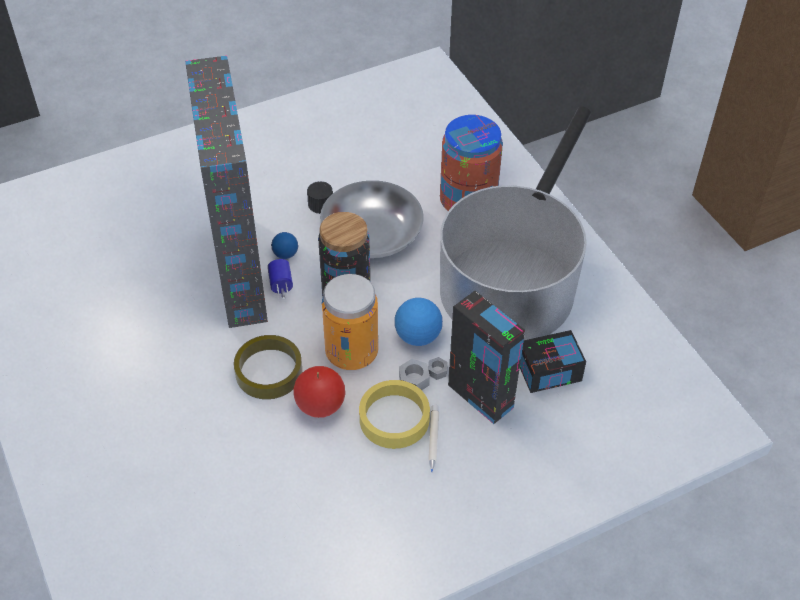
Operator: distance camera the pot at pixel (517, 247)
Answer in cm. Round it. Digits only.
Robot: 169
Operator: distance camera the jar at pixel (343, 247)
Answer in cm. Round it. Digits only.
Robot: 150
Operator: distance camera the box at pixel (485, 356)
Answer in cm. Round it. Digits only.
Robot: 141
